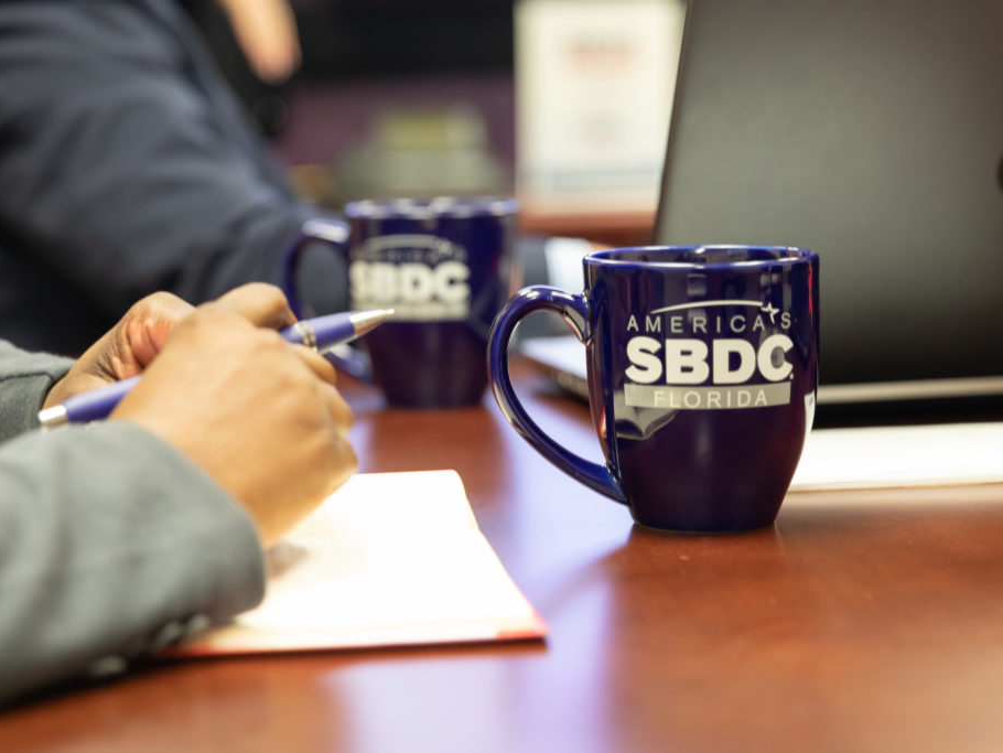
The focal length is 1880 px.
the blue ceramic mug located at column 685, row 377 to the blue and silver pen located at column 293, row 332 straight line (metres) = 0.152
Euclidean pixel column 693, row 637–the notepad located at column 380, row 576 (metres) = 0.109
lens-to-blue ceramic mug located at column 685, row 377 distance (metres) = 0.671
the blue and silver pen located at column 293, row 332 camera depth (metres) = 0.717
